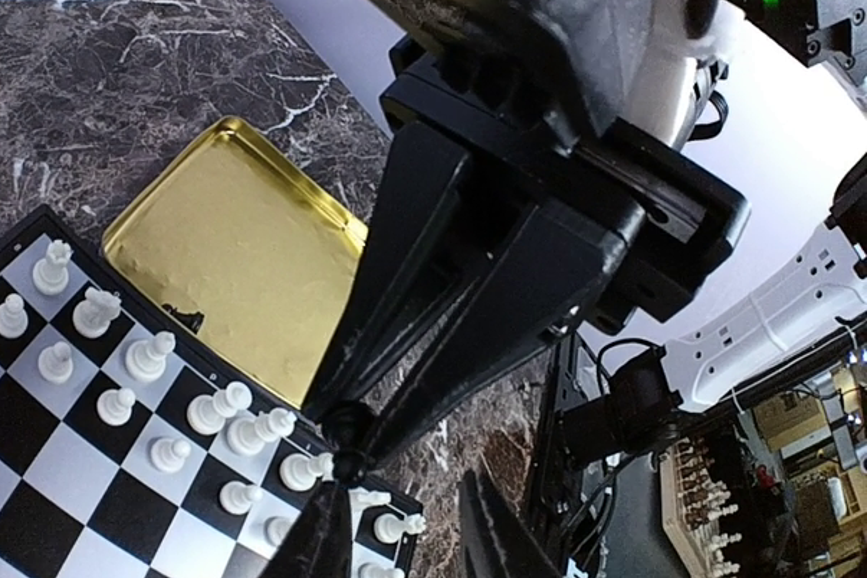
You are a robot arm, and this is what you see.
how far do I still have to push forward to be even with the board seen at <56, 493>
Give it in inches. ~1.1 in
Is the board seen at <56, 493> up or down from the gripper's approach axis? down
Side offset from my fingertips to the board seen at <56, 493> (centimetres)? 13.6 cm left
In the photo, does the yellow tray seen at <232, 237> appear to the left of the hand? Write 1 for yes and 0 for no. 1
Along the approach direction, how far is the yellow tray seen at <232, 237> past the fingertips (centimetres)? ~21.7 cm
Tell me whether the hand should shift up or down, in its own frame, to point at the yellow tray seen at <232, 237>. down
